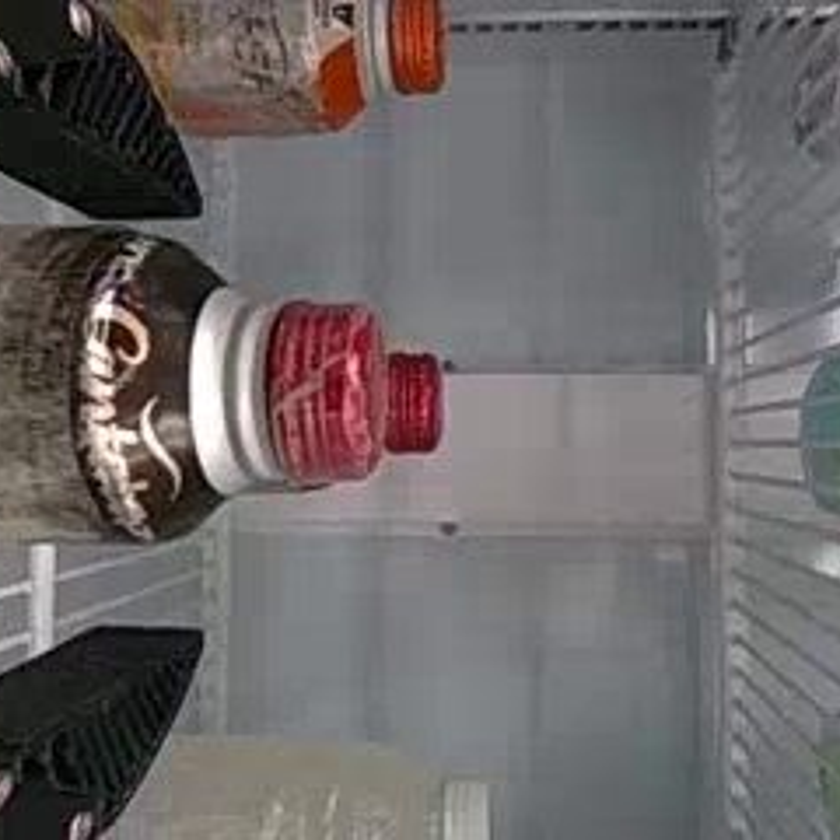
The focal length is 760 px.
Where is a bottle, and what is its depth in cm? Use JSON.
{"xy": [82, 393], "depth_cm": 13.3}
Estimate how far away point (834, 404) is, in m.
0.282
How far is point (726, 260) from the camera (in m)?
0.406
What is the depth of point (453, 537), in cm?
43.0
